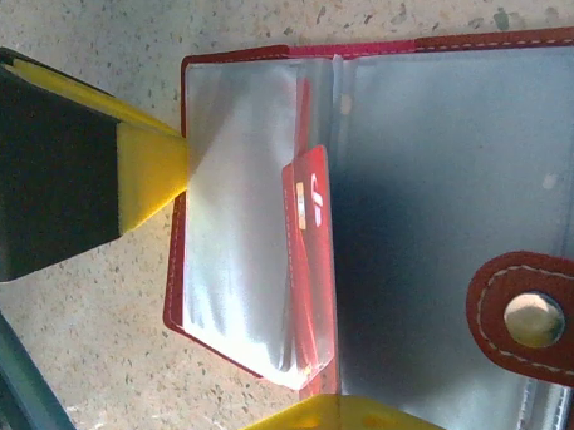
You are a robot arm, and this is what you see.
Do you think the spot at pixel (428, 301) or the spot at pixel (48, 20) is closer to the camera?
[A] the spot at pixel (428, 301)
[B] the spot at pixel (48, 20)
[A]
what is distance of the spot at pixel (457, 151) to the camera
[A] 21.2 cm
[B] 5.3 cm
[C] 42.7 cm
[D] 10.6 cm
[D]
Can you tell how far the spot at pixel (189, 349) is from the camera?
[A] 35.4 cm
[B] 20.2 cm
[B]
